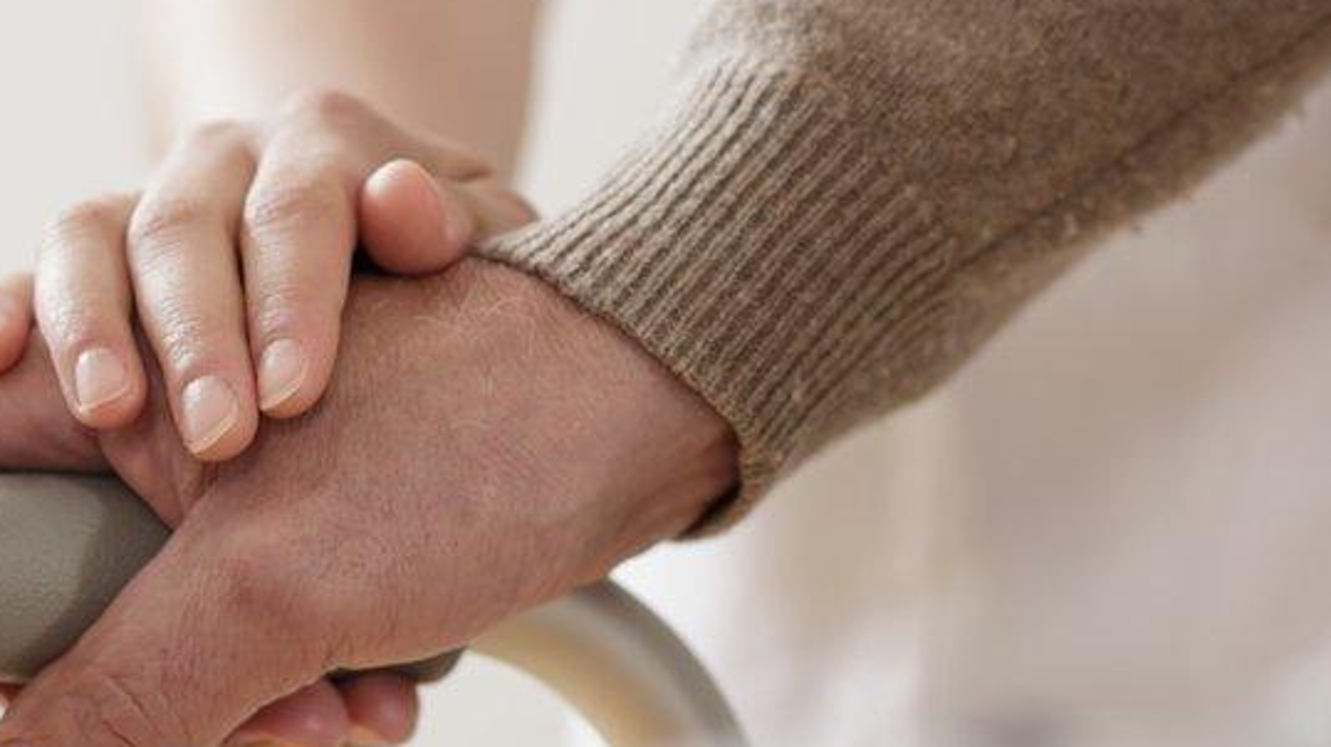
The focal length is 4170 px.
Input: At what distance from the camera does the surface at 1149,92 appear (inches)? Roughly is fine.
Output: 35
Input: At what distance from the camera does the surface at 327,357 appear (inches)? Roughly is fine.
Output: 32
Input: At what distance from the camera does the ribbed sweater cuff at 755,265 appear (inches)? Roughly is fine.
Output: 33
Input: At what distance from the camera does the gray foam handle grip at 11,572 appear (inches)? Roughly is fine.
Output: 31
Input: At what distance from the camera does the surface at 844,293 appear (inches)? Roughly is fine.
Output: 34
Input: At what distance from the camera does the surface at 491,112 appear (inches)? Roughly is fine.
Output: 44
